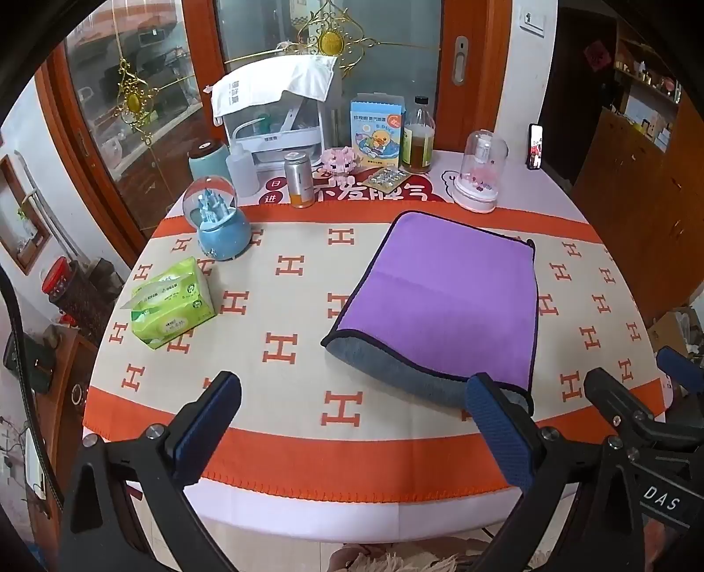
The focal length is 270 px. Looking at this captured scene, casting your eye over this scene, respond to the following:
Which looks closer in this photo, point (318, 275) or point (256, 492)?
point (256, 492)

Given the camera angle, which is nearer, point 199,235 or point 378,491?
point 378,491

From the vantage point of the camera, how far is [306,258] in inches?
17.88

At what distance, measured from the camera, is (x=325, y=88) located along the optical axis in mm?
456

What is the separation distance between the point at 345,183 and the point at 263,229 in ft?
0.728

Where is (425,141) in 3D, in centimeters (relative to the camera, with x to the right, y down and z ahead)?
(17.5, -36.2, 53.5)

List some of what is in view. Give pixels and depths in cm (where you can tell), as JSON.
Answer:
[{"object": "green tissue pack", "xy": [171, 303], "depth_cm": 33.7}, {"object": "white appliance", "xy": [281, 114], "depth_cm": 52.8}, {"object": "duck box", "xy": [378, 131], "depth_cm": 55.6}, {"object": "purple towel", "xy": [444, 299], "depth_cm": 39.2}, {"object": "pink glass dome", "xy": [479, 172]}, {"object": "blue snow globe", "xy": [220, 219], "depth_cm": 41.3}]

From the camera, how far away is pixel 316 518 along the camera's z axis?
0.232m

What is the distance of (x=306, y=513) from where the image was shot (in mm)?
236

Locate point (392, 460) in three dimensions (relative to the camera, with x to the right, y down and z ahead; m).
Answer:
(0.050, 0.189, 0.271)

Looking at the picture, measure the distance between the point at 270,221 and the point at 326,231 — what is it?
4.92 inches

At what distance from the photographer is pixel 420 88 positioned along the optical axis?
1.982 ft

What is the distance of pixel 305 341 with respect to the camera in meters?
0.367

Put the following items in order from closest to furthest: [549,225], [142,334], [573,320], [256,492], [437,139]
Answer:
[256,492], [142,334], [573,320], [549,225], [437,139]

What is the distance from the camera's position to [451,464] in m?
0.262

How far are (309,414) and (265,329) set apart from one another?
0.140m

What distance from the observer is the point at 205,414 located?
7.7 cm

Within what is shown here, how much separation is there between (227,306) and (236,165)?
13.17 inches
